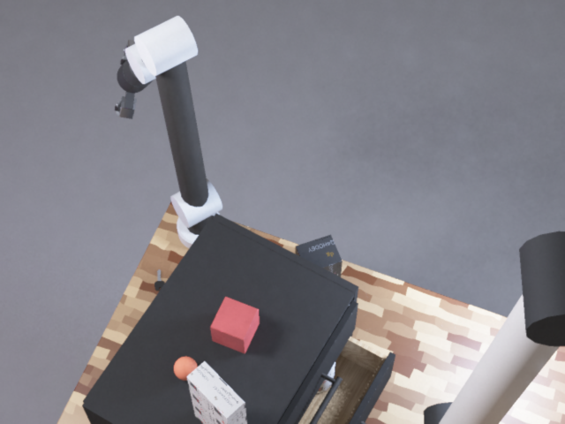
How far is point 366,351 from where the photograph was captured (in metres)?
2.08

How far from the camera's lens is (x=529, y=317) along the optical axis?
1373 millimetres

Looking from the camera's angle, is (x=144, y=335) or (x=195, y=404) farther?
(x=144, y=335)

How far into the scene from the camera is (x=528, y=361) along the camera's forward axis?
151.3 centimetres

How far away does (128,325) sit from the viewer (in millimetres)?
2210

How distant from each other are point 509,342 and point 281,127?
1915 millimetres

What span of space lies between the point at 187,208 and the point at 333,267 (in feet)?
0.99

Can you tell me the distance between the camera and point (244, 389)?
185.7cm

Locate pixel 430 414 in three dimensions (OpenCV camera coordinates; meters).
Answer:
(0.256, 0.350, 1.948)

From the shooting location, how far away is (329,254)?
2.16 m

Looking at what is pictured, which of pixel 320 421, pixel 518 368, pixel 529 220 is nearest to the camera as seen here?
pixel 518 368

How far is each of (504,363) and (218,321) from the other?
1.669 feet

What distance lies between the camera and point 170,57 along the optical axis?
178.9 cm

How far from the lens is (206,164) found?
10.789 feet

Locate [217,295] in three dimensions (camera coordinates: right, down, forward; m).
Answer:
(-0.112, 0.144, 1.940)

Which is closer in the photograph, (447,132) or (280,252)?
(280,252)

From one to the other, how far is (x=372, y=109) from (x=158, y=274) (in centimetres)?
130.8
